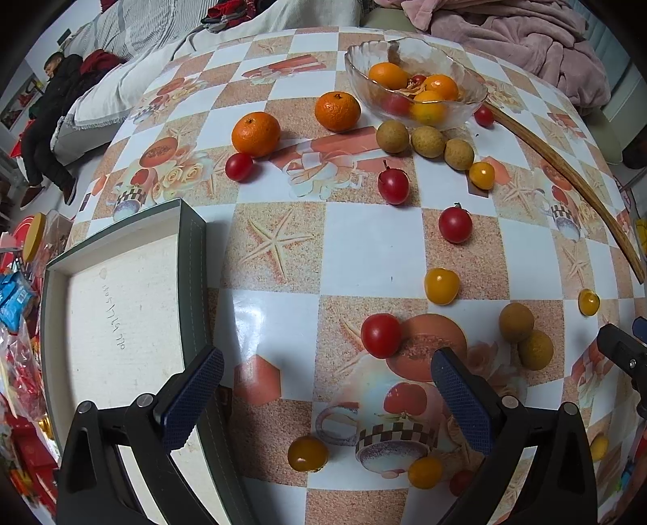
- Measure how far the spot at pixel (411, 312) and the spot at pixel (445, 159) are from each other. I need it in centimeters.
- Roughly 12cm.
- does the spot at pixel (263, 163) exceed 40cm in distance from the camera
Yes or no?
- no
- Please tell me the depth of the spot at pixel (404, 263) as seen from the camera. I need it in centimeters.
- The spot at pixel (404, 263) sits about 15cm away.
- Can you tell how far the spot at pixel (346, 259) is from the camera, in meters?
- It's roughly 0.15m from the lens.
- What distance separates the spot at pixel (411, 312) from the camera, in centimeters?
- It's roughly 14cm from the lens.
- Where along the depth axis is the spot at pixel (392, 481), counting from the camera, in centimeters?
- 11cm.
